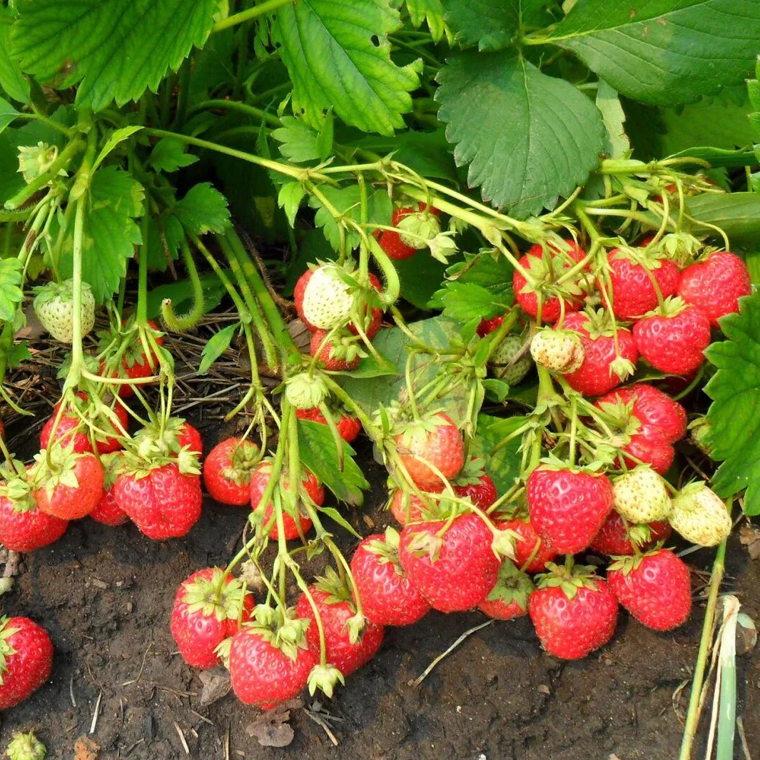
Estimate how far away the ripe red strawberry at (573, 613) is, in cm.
46.0
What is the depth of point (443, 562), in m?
0.424
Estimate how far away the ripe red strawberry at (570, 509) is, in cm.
42.9
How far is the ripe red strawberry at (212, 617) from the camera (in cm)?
46.7
